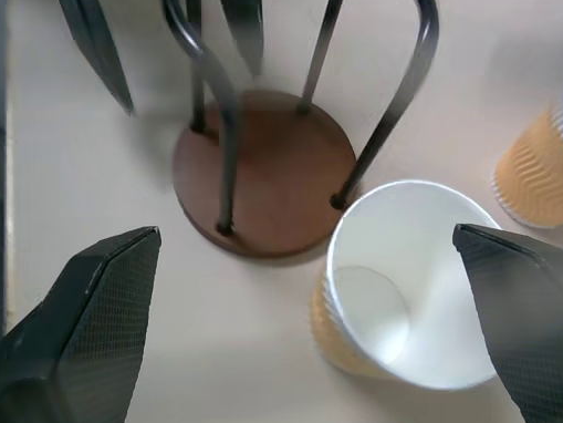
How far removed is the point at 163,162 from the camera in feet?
0.799

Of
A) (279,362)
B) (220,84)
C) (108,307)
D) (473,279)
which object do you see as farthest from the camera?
(279,362)

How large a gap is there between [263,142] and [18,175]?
0.443 feet

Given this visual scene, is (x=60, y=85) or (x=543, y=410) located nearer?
(x=543, y=410)

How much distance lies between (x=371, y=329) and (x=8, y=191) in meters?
0.205

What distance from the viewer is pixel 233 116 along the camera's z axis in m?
0.146

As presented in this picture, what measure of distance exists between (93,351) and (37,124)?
0.718ft

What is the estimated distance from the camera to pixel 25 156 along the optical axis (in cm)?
23.2

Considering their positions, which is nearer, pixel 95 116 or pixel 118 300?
pixel 118 300

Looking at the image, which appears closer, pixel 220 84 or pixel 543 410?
pixel 543 410

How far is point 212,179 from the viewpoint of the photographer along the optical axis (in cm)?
23.7

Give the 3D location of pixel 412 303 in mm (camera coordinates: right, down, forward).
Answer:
(68, 48, 231)

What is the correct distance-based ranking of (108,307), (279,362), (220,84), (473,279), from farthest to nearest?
(279,362) → (220,84) → (473,279) → (108,307)

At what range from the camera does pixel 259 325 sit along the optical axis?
8.71 inches

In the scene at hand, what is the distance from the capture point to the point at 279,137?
251 millimetres

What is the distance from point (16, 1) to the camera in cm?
26.8

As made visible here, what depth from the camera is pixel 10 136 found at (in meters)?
0.235

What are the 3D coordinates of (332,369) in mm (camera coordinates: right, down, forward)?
(25, 79, 220)

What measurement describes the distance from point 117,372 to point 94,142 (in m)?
0.198

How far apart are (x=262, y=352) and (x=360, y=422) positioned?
5.7 cm

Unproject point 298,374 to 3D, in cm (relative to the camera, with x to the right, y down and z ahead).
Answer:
(0.8, 8.0, 21.6)

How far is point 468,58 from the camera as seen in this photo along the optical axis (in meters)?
0.312

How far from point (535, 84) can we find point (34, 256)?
341 millimetres
